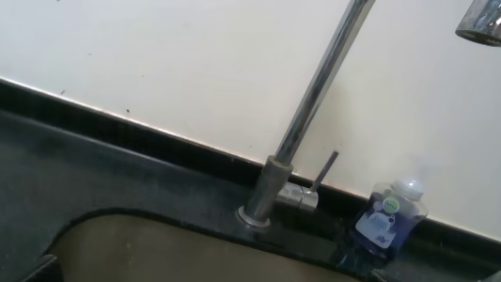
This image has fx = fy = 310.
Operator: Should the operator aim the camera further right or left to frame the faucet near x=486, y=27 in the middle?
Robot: Right
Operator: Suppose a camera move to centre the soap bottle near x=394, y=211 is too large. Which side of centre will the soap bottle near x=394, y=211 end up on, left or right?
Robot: Left
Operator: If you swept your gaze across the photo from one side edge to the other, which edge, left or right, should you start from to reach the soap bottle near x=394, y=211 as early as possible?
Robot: Right
